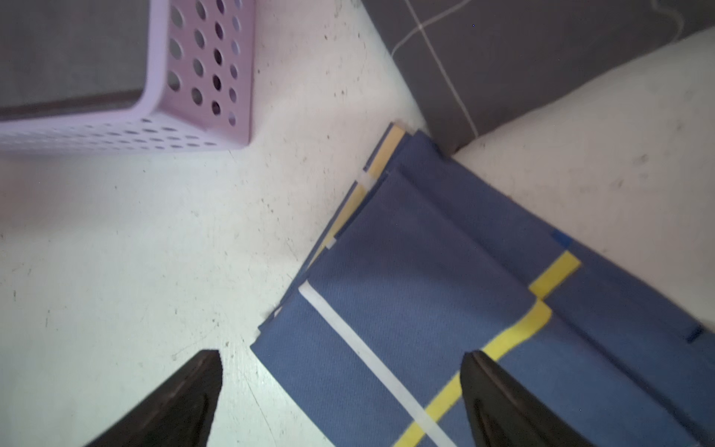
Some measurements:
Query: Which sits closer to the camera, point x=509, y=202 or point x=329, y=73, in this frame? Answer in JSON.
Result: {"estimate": "point x=509, y=202"}
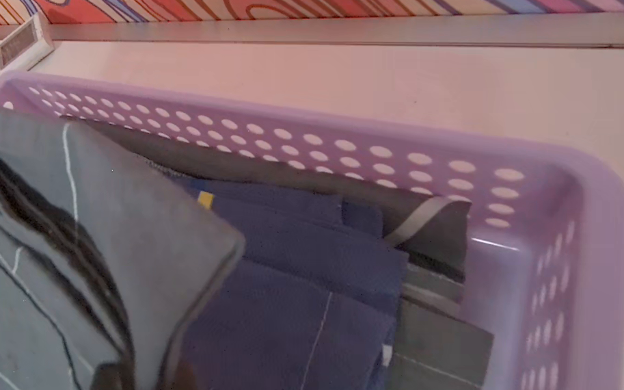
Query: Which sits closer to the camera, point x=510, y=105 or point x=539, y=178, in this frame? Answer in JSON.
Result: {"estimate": "point x=539, y=178"}
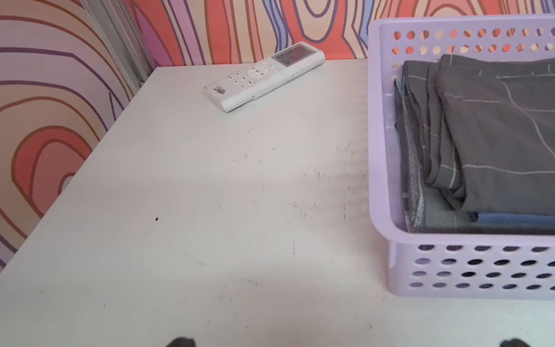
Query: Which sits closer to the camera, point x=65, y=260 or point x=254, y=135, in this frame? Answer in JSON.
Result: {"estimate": "point x=65, y=260"}
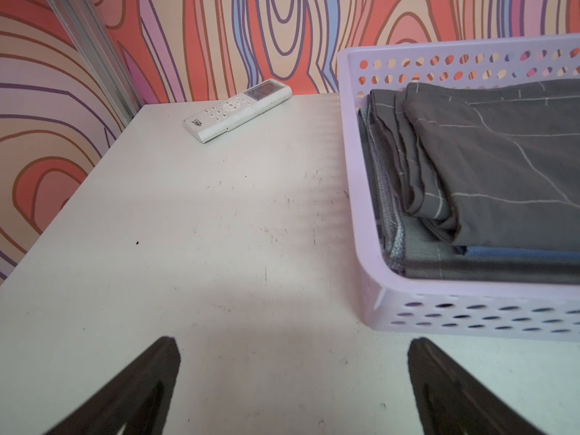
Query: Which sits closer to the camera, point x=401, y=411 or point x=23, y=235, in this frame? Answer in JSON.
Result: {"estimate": "point x=401, y=411"}
